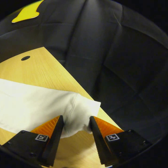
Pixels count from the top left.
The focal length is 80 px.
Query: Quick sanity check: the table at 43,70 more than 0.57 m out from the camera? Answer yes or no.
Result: No.
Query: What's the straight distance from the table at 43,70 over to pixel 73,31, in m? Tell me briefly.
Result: Roughly 0.383 m.
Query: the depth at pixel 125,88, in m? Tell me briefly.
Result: It's roughly 0.434 m from the lens.
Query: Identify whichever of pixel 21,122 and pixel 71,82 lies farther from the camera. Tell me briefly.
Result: It would be pixel 71,82.
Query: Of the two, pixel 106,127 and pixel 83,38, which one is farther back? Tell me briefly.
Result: Pixel 83,38 is the farther one.
